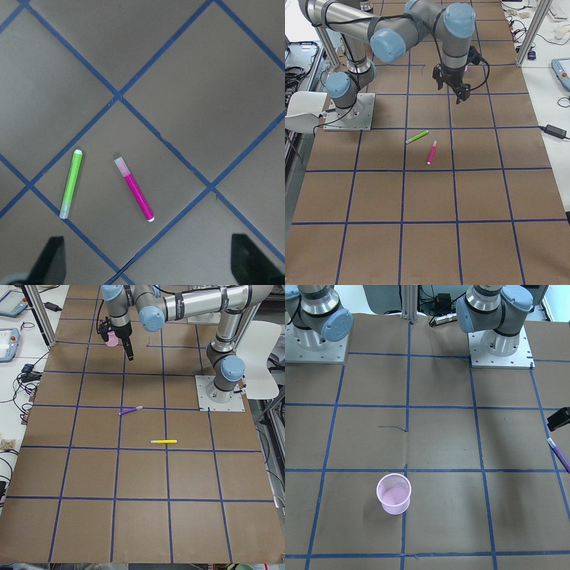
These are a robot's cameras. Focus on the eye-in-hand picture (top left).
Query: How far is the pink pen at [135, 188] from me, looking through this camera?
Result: 20 in
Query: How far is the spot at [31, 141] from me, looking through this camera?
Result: 20 in
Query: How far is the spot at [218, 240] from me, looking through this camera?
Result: 21 in
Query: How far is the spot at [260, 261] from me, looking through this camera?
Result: 5 in
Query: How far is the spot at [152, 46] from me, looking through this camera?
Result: 20 in
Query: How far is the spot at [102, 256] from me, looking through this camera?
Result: 21 in
